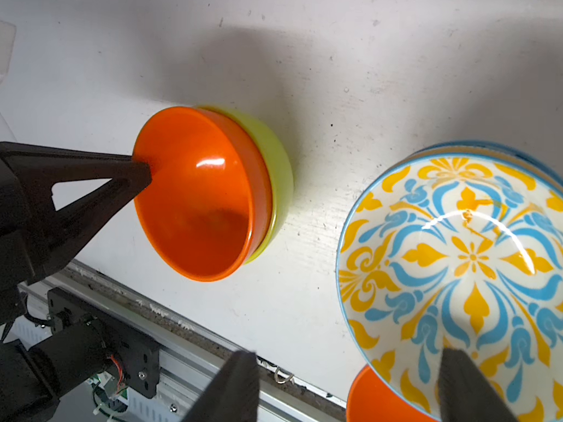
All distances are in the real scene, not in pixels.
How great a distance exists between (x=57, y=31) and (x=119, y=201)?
27.4 cm

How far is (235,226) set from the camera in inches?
11.61

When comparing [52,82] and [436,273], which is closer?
[436,273]

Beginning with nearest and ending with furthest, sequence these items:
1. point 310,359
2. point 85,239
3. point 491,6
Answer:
point 491,6 < point 85,239 < point 310,359

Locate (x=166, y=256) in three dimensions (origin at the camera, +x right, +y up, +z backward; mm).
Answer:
(-77, -28, -283)

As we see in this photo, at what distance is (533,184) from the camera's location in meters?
0.130

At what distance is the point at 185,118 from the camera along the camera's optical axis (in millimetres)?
251

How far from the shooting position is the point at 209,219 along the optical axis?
30.0cm

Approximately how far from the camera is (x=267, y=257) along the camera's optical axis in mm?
342

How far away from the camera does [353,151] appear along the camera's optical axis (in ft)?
0.875

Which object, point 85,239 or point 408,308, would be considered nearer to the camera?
point 408,308

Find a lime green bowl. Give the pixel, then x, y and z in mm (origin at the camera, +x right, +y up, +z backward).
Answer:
[279, 161], at (0, 34, -263)

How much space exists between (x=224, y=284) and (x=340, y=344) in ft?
0.413

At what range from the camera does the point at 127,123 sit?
15.67 inches

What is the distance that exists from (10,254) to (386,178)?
180 mm

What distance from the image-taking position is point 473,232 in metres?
0.188

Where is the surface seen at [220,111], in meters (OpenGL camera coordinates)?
(-0.040, 0.064, -0.254)

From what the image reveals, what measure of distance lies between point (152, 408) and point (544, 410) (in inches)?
17.89
